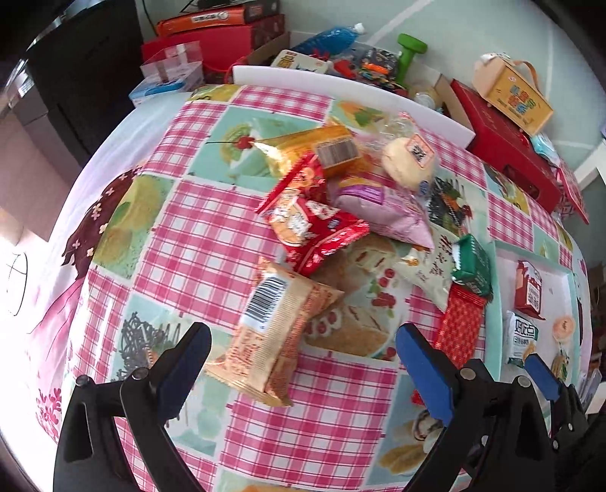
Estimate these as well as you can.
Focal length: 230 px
Q1. Along the viewing direction, how far away is the spot at (239, 171)? Tell me briefly.
A1. About 0.223 metres.

Q2. Give the depth of the spot at (296, 193) relative to the camera. Tell me briefly.
A2. I'd say 0.158 metres.

Q3. Estimate depth: the spot at (399, 91). Tell me briefly.
A3. Depth: 0.360 metres.

Q4. As seen in the photo, which lies farther from the camera: the spot at (398, 70) or the spot at (185, 298)? Tell me briefly.
A4. Probably the spot at (398, 70).

Q5. How far back from the lens is the spot at (188, 218)? Tell me briefly.
A5. 0.203 metres, roughly.

